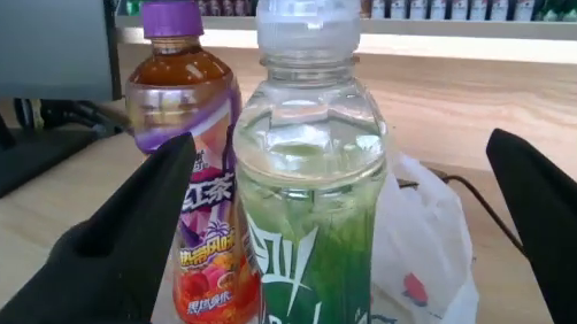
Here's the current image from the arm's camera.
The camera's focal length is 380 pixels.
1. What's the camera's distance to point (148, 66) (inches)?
Looking through the camera, point (148, 66) is about 8.3 in away.
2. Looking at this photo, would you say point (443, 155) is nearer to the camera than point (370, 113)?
no
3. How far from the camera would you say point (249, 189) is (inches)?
Point (249, 189) sits 6.2 in from the camera.
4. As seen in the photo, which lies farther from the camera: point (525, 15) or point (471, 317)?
Between point (525, 15) and point (471, 317), the greater distance from the camera belongs to point (525, 15).
